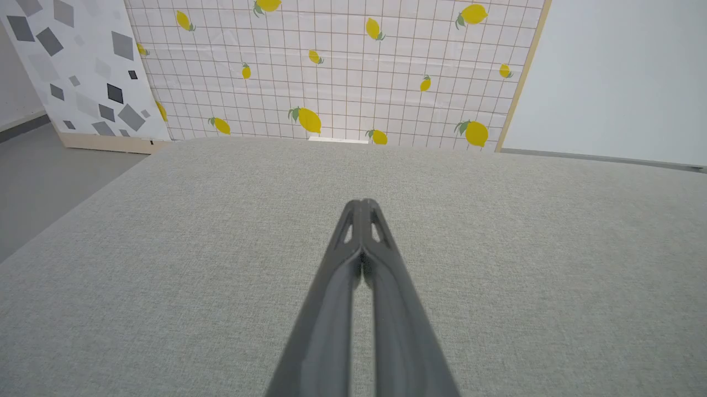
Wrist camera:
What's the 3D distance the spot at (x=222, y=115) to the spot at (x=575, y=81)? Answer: 129.1 cm
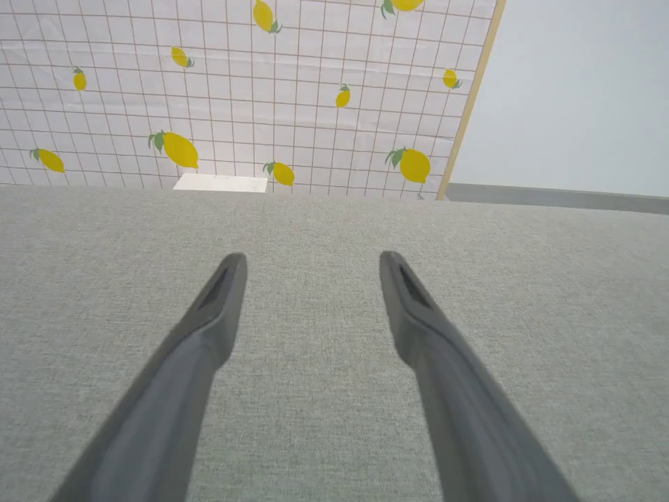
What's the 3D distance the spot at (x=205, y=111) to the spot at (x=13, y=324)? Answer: 67.4 cm
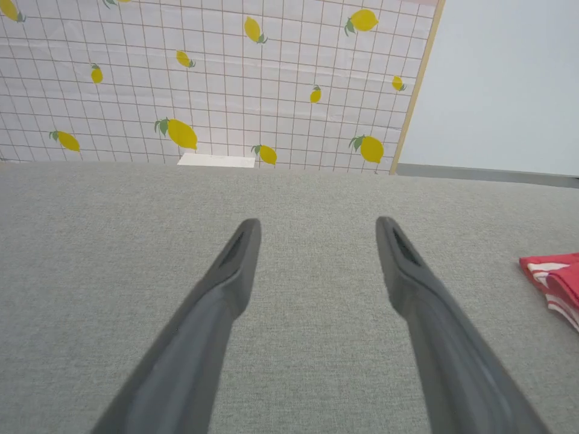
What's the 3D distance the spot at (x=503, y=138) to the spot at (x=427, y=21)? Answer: 64.6 cm
